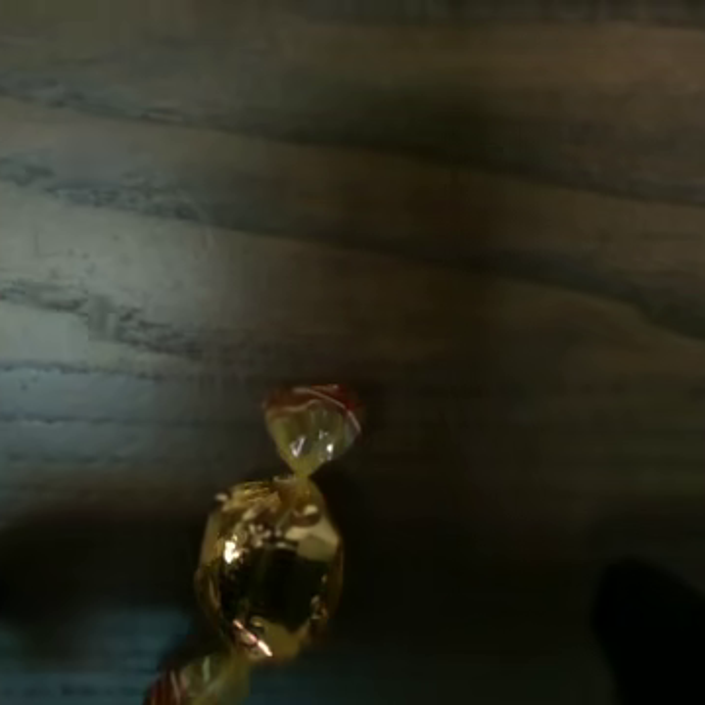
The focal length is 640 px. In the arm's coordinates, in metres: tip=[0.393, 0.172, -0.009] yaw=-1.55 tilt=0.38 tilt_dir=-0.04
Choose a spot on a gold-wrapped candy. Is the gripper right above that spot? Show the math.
Gold-wrapped candy: pixel (271, 559)
Where the gripper would land: (305, 555)
Offset right in the image ≈ -0.005 m
Offset up in the image ≈ 0.003 m
Image right, in the arm's axes = (cos(yaw), sin(yaw)) = (cos(-1.55), sin(-1.55)) = (0.021, -1.000)
Image up, in the arm's axes = (-sin(yaw), cos(yaw)) = (1.000, 0.021)
Move = offset right × image right + offset up × image up = -0.005 × (0.021, -1.000) + 0.003 × (1.000, 0.021) = (0.003, 0.005) m
New position = tip + move = (0.393, 0.172) + (0.003, 0.005) = (0.396, 0.177) m
Distance to move = √(0.003² + 0.005²) = 0.006 m
Lined up (within 0.02 m)? 0.006 < 0.02, so yes
